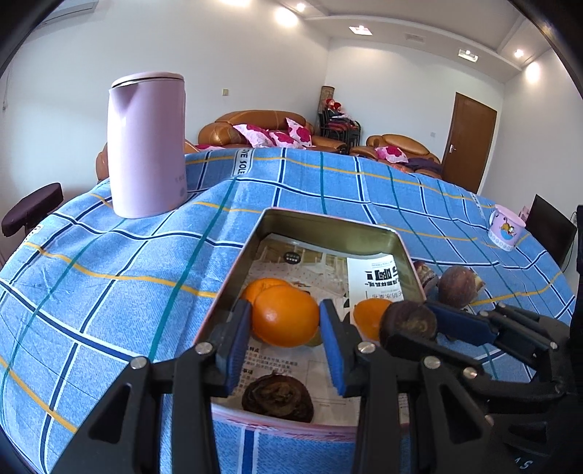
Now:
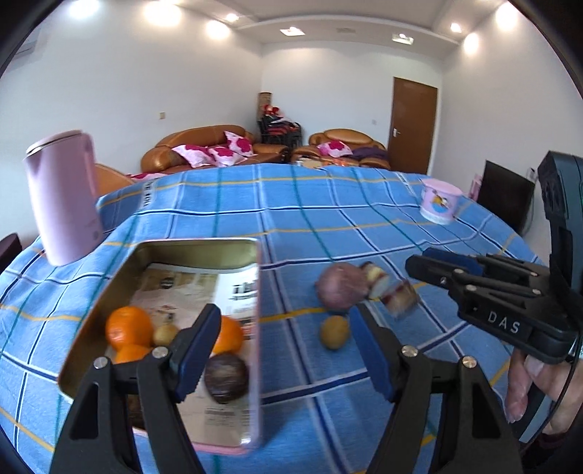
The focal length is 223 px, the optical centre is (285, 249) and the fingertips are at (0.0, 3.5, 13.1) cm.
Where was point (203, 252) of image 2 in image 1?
[334, 232]
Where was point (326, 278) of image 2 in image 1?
[453, 278]
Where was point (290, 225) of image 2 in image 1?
[395, 223]
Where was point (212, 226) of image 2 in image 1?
[321, 208]
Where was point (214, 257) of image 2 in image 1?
[342, 240]
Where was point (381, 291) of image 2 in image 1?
[477, 297]
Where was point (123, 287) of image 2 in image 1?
[249, 254]
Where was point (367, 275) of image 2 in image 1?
[475, 282]
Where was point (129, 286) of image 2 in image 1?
[251, 254]
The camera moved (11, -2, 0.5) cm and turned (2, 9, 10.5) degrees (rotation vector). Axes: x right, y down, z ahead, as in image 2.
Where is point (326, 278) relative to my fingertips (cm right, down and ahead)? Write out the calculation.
Match in image 1: (453, 278)
Lens distortion: too large to triangulate
Depth by eye ≈ 19.9 cm
Right of the camera = (x − centre x) × depth ÷ focal length = (326 − 285) × 19.9 ÷ 223 = 3.7 cm
Down from the camera = (y − centre y) × depth ÷ focal length = (278 − 249) × 19.9 ÷ 223 = 2.6 cm
From the fingertips = (right, down, depth) − fingertips = (3.7, 2.6, 19.9) − (0.0, 3.5, 13.1) = (3.7, -0.9, 6.8) cm
Between the fingers? no
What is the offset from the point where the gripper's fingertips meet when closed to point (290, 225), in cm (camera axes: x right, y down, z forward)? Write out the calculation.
Match in image 1: (395, 223)
Lens distortion: too large to triangulate
Depth by eye ≈ 35.8 cm
Right of the camera = (x − centre x) × depth ÷ focal length = (290 − 285) × 35.8 ÷ 223 = 0.8 cm
Down from the camera = (y − centre y) × depth ÷ focal length = (225 − 249) × 35.8 ÷ 223 = -3.9 cm
From the fingertips = (right, down, depth) − fingertips = (0.8, -3.9, 35.8) − (0.0, 3.5, 13.1) = (0.8, -7.4, 22.7) cm
Between the fingers? no
